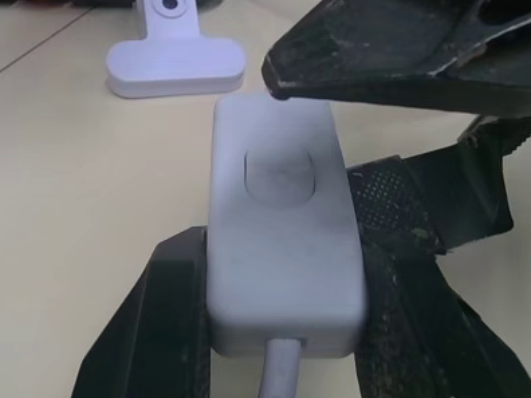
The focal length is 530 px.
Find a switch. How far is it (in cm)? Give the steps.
Location: (284, 224)
Endpoints: (207, 302), (368, 302)
Size in pixels = 368 - 207 = 161 px
True size ≈ 2.3 cm
Depth = focal length · true size / size in pixels = 530 · 2.3 / 161 = 7.6 cm
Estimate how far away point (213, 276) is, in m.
0.078
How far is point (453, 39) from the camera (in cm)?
6.5
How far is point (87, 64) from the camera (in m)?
0.296
